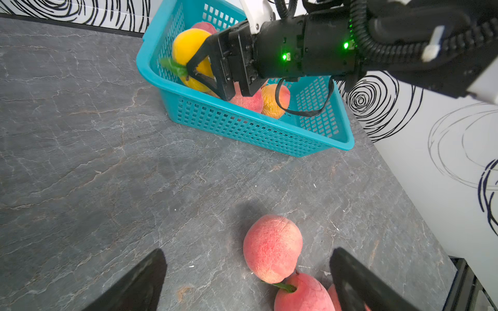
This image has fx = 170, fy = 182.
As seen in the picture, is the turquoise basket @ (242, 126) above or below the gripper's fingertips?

In the picture, the turquoise basket @ (242, 126) is above the gripper's fingertips.

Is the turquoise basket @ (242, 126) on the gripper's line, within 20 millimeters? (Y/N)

Y

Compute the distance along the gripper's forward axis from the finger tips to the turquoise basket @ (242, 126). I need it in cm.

The turquoise basket @ (242, 126) is 21.3 centimeters ahead.

